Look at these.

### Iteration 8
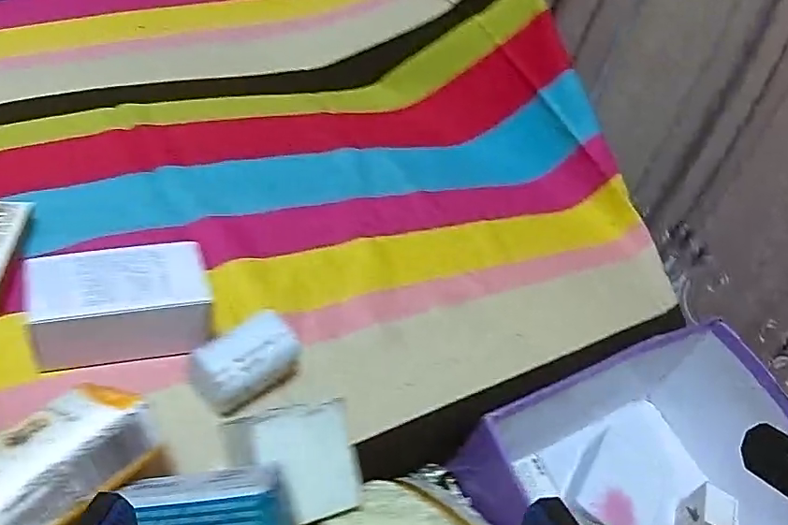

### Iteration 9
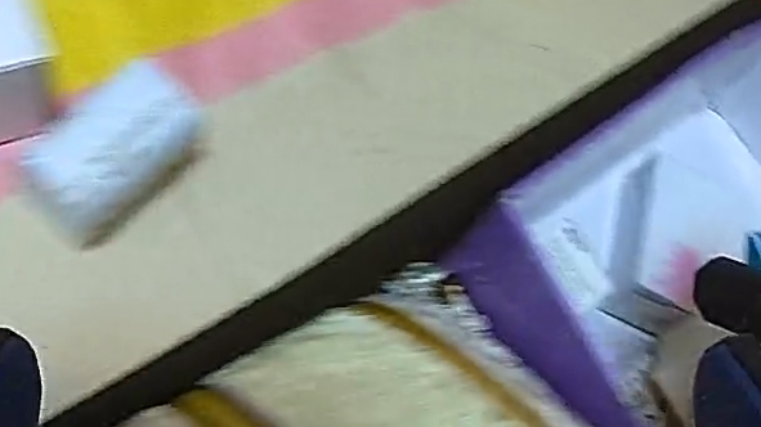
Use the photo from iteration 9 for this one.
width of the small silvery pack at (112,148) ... 3.0 centimetres.
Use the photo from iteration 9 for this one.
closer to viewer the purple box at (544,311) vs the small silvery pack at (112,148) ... The small silvery pack.
